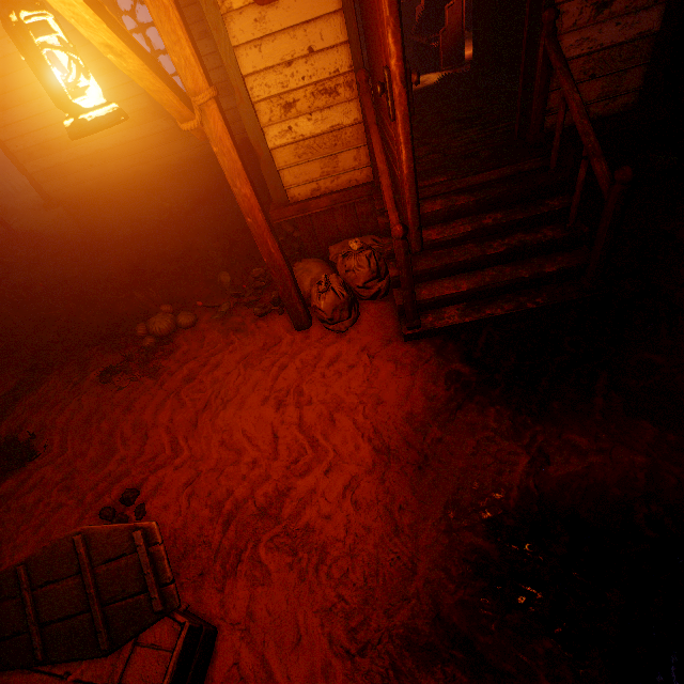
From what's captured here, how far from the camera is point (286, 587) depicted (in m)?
2.18

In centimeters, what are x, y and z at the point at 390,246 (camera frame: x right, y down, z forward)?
(50, -98, 350)

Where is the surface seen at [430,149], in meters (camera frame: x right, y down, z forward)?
(1.09, -2.40, 4.25)

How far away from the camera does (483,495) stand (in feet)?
7.45

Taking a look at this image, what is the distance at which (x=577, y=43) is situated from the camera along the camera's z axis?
3.15 m

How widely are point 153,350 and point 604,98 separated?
224 inches

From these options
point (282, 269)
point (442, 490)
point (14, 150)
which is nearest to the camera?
point (442, 490)

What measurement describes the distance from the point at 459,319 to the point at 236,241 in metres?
4.24

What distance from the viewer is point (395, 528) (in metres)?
2.26

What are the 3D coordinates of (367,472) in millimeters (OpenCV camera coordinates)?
(189, 984, 2570)

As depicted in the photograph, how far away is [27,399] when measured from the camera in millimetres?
4305

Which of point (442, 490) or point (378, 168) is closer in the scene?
point (442, 490)

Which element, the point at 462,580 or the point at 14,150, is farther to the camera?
the point at 14,150

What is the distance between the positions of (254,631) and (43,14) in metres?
3.01

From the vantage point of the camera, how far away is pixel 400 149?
88.2 inches

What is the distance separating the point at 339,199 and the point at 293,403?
2.39 metres

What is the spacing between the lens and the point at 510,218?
331 centimetres

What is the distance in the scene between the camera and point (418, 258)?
3512 mm

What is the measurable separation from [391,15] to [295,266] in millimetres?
2832

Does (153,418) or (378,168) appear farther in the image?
(153,418)

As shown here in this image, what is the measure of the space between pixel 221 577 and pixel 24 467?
2.71 m

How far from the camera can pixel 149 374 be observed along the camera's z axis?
3.91m

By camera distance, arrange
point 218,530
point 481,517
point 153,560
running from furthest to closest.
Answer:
1. point 218,530
2. point 481,517
3. point 153,560
